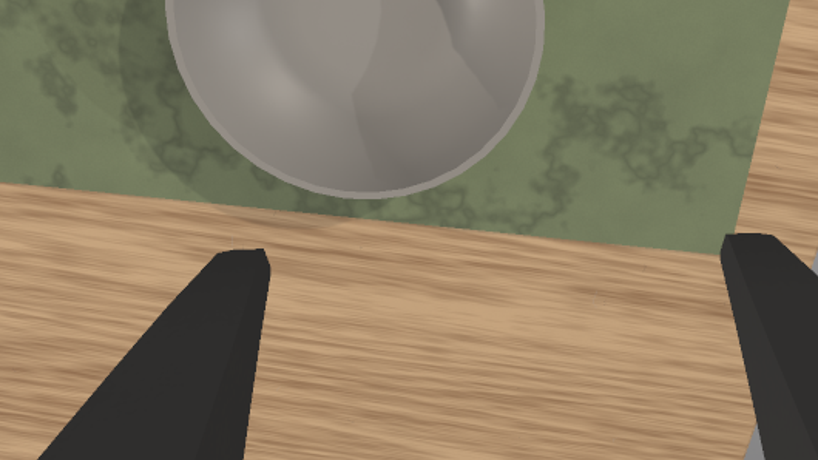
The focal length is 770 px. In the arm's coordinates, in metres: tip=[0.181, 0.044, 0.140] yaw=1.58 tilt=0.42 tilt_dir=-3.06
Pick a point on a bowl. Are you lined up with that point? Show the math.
Bowl: at (355, 11)
Spot straight below the gripper: (500, 6)
Gap right in the image ≈ -0.057 m
Gap up in the image ≈ -0.002 m
Image right, in the arm's axes = (cos(yaw), sin(yaw)) = (cos(1.58), sin(1.58)) = (-0.009, 1.000)
Image up, in the arm's axes = (-sin(yaw), cos(yaw)) = (-1.000, -0.009)
Move = gap right × image right + gap up × image up = -0.057 × (-0.009, 1.000) + (-0.002) × (-1.000, -0.009) = (0.003, -0.057) m
New position = tip + move = (0.181, 0.044) + (0.003, -0.057) = (0.184, -0.013) m
Length of the move = √(0.003² + (-0.057)²) = 0.057 m
Lined up (within 0.02 m)? 0.057 ≥ 0.02, so no
